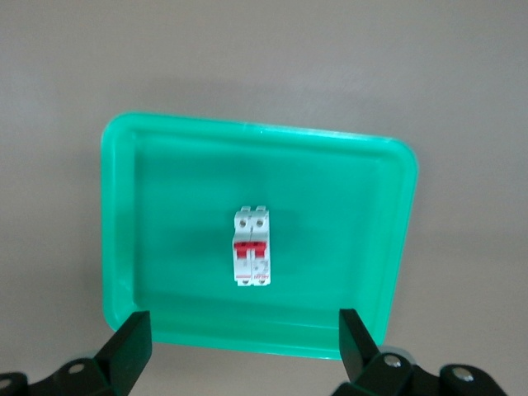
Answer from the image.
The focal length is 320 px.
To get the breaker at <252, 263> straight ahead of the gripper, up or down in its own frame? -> down
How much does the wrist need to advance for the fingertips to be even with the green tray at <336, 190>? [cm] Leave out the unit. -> 20.4
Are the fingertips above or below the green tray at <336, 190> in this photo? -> Below
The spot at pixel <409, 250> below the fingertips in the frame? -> No
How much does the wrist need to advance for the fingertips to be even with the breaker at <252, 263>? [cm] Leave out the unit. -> 14.9
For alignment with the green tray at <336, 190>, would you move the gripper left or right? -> right
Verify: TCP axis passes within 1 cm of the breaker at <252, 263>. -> No
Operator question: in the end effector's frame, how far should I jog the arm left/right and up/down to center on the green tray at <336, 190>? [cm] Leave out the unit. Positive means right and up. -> 9.2, 4.7
